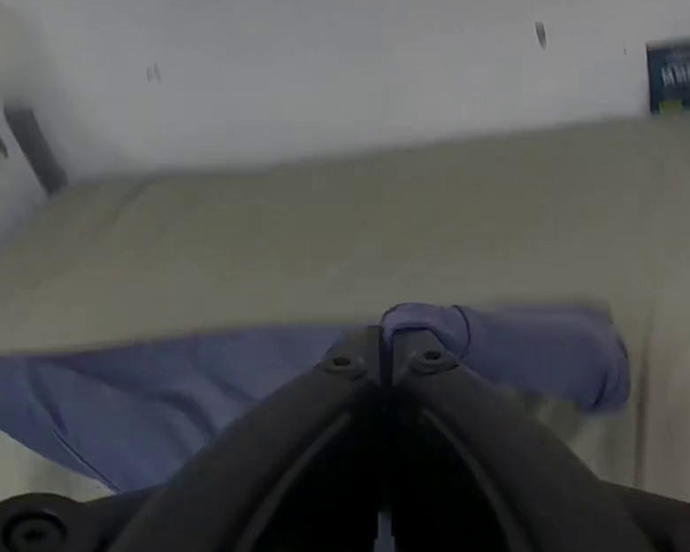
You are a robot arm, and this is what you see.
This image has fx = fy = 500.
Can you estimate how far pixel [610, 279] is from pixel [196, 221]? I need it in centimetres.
Straight line: 80.8 cm.
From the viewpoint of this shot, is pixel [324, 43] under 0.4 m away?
No.
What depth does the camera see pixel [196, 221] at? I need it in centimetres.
Depth: 105.2 cm.
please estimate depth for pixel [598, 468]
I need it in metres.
Roughly 0.446 m.
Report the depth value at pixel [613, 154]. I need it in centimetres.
Looks like 79.0 cm.
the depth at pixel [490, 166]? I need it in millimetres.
Estimated at 889 mm.
